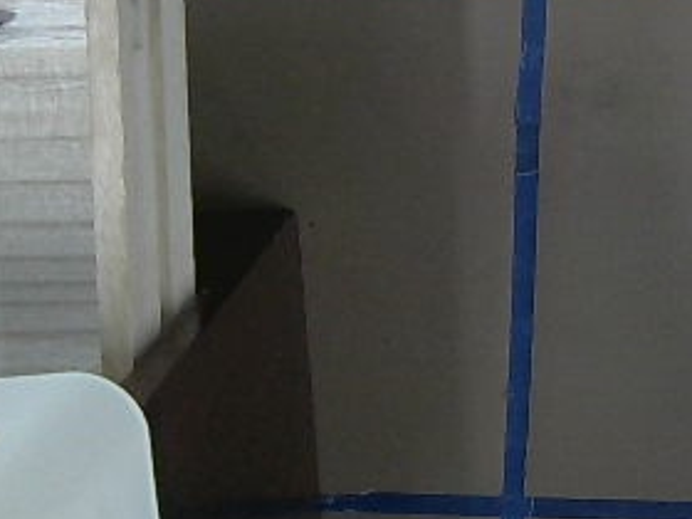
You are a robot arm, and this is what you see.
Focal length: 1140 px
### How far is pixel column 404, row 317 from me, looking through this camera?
50.9 cm

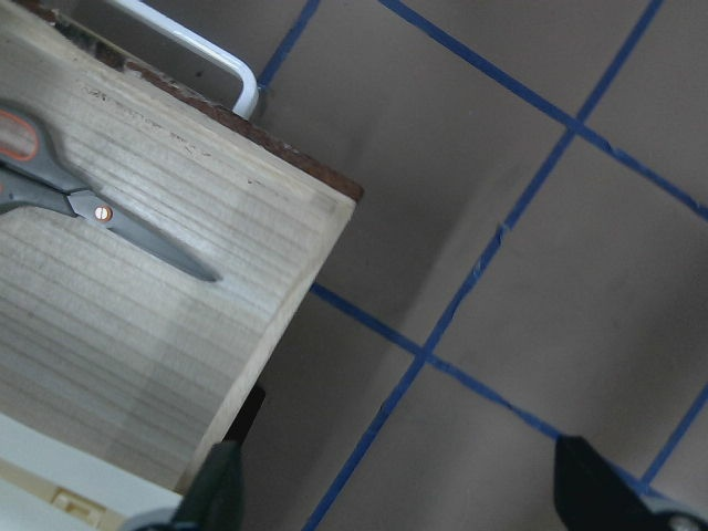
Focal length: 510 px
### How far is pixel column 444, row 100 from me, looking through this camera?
43.7 cm

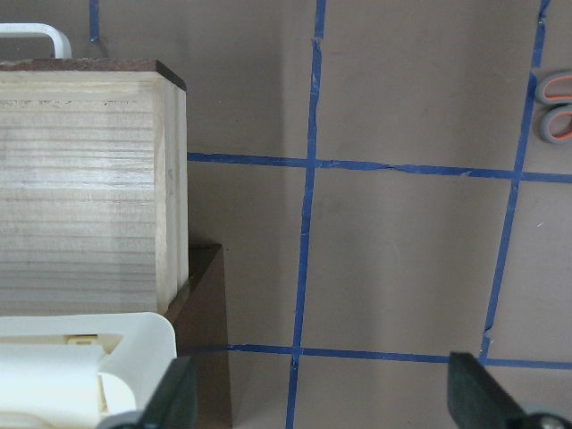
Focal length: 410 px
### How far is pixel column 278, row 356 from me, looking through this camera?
53.0 cm

